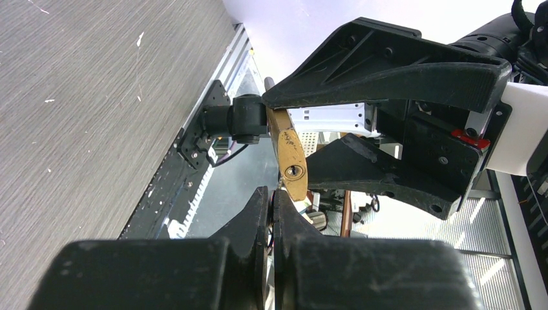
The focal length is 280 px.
**Let me know the depth of the surface at 17,164.
A) 6.6 inches
B) 18.1 inches
C) 29.9 inches
D) 10.9 inches**
D)

**Let me know the depth of the surface at 203,79.
A) 22.5 inches
B) 45.7 inches**
A)

**Let me know the depth of the surface at 138,40.
A) 16.4 inches
B) 11.0 inches**
A)

**Let me know the depth of the surface at 499,19.
A) 4.1 inches
B) 8.2 inches**
B)

**Let me know the depth of the surface at 77,206.
A) 23.7 inches
B) 13.1 inches**
B)

